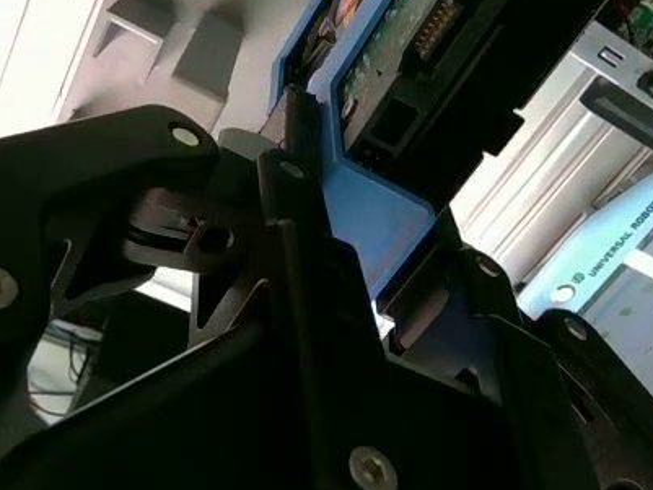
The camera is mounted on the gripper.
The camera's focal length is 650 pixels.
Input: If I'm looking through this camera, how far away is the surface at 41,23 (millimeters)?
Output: 418
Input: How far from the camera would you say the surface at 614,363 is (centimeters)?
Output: 12.2
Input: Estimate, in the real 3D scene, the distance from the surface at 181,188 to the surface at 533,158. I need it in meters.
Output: 0.424
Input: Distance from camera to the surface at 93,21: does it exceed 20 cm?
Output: Yes.
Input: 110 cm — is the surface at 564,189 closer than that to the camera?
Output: Yes.
